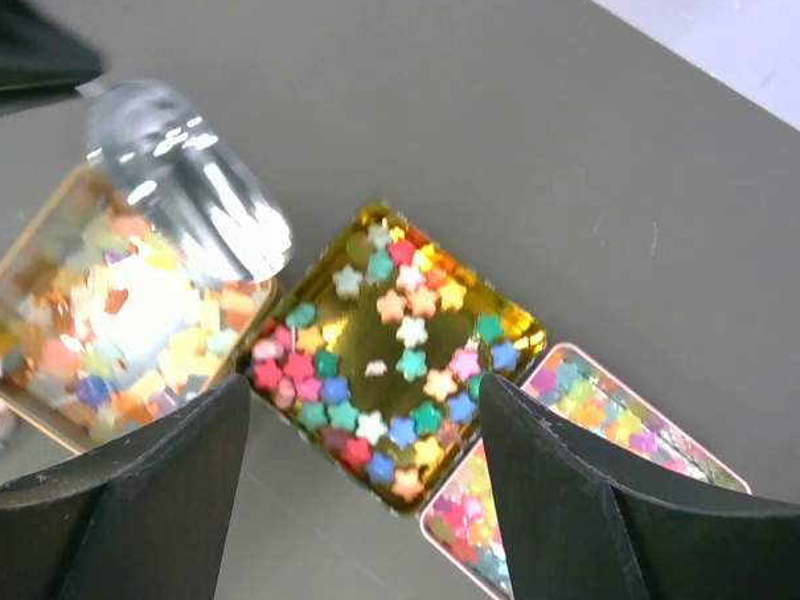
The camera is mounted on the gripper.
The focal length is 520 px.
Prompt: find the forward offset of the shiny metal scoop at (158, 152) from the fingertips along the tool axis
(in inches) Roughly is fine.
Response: 5 inches

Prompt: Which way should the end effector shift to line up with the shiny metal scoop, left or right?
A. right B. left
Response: B.

